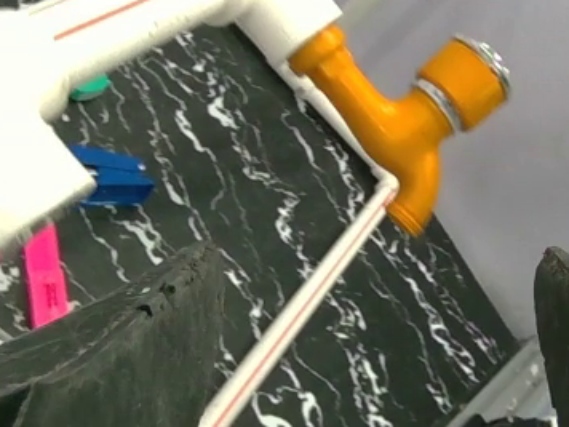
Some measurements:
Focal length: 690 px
Tell me the distance from the camera to the spot at pixel (37, 96). Measure in millimetres.
Somewhere near 197 millimetres.

Determine whether the spot at pixel (393, 243) is positioned at a distance of less than 2000 millimetres from the camera. Write 1 for yes and 0 for no.
1

Between the spot at pixel (112, 354) and the spot at pixel (393, 243), what's the distance in millimetres?
757 millimetres or so.

Answer this for the image: the spot at pixel (200, 365) closer to the camera than the spot at pixel (112, 354)? Write 1 for yes and 0 for no.
0

Estimate depth: the spot at pixel (485, 357). Measure in millimetres.
It's roughly 834 millimetres from the lens.

Depth estimate for the spot at pixel (290, 155), please. Measure in millimetres.
I'd say 811 millimetres.

If I'm looking through this camera, how far away is the spot at pixel (560, 165) in millimetres?
Its depth is about 801 millimetres.

Not the pixel distance, the real one: how far is the spot at pixel (37, 96) from the spot at pixel (290, 155) in millimetres?
Roughly 620 millimetres in a straight line.

